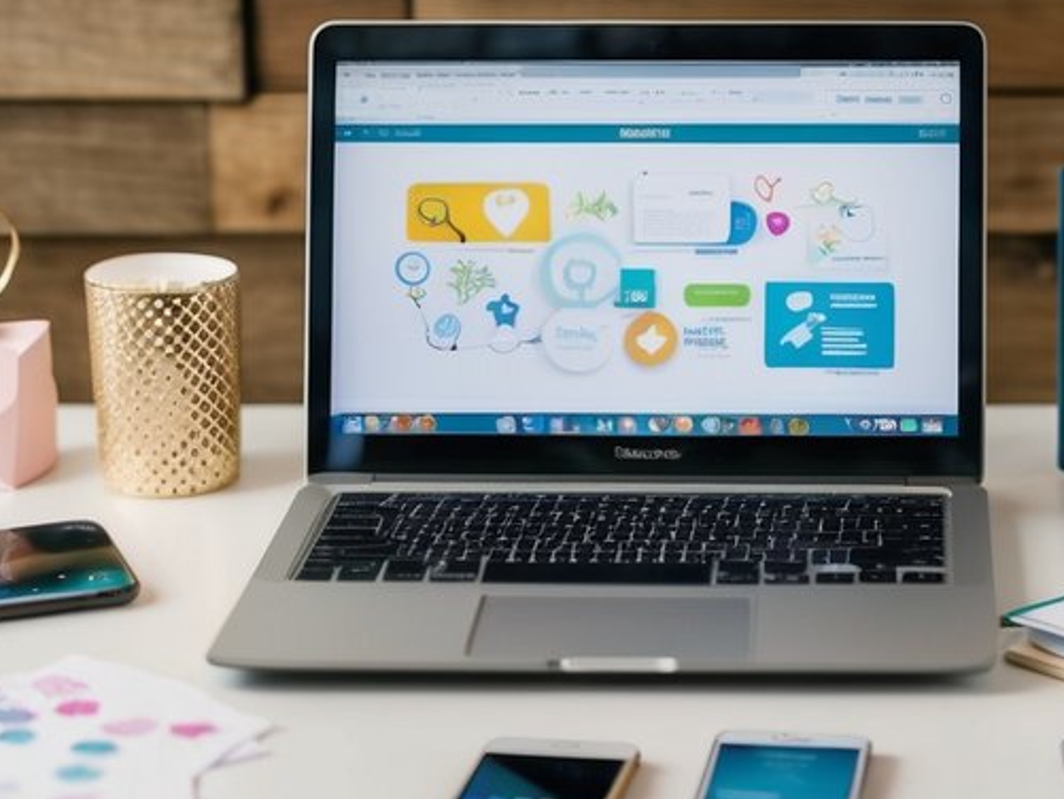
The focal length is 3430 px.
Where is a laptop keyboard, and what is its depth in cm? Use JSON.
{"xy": [631, 538], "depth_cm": 148.5}
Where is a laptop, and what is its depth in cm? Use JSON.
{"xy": [636, 358], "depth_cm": 156.5}
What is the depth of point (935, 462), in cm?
156.0
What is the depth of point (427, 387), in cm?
156.8
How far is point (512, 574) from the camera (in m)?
1.451
